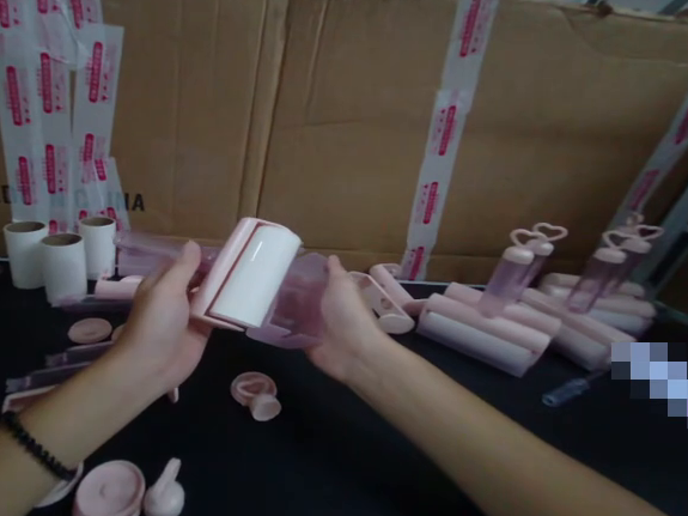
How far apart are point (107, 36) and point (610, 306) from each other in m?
0.747

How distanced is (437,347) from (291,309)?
8.52 inches

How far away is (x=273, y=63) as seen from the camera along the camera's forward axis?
0.409 metres

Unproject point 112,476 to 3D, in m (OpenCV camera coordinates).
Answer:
(-0.147, 0.182, 0.253)

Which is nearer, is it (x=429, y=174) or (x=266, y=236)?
(x=266, y=236)

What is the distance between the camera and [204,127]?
1.413ft

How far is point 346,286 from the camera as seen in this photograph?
0.334m

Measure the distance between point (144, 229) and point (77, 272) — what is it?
4.98 inches

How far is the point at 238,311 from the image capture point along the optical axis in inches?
11.86

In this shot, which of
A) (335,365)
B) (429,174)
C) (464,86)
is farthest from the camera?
(429,174)

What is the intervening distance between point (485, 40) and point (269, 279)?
45.3 cm

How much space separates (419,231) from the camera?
2.035 feet

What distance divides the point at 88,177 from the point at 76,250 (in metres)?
0.136

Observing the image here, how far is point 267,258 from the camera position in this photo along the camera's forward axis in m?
0.321

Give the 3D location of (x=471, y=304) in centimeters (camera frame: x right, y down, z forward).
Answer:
(13.7, 6.5, 49.8)

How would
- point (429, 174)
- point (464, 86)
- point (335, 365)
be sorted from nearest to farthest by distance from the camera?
point (335, 365)
point (464, 86)
point (429, 174)

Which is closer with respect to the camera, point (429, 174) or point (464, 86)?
point (464, 86)

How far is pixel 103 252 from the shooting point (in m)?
0.439

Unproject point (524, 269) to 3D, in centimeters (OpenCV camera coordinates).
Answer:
(17.6, 1.1, 44.9)

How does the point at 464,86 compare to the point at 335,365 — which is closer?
the point at 335,365

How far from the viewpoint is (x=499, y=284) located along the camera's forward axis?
0.466 m

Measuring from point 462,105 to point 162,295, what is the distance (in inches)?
18.99

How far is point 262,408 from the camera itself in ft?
1.092
